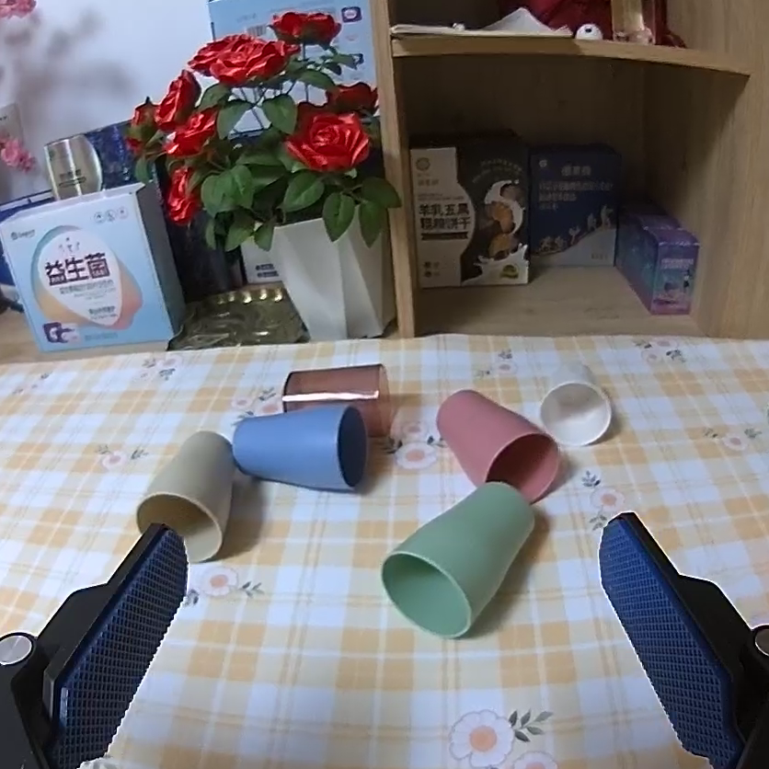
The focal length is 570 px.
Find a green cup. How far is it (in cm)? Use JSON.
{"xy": [451, 568], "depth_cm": 32.9}
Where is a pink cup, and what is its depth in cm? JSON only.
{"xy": [491, 440], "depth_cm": 43.4}
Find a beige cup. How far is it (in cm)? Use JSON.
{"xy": [190, 494], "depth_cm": 40.2}
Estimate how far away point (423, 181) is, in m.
0.80
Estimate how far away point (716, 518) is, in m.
0.41
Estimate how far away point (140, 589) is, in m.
0.09
